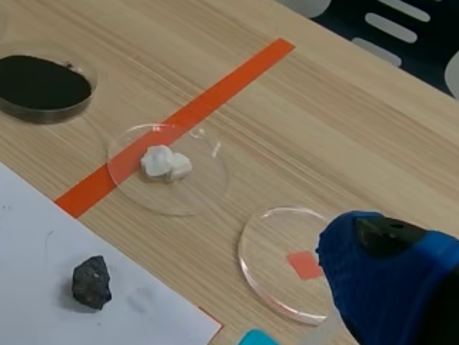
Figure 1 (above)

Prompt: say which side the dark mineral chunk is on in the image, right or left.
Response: Left.

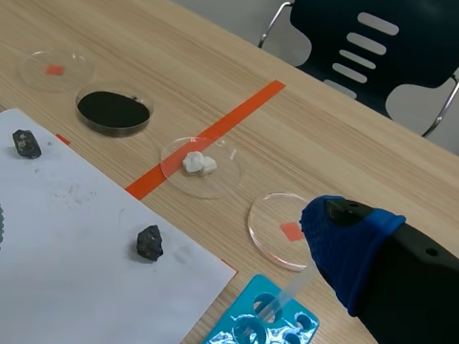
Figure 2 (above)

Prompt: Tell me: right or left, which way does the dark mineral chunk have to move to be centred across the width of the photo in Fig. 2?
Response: Right.

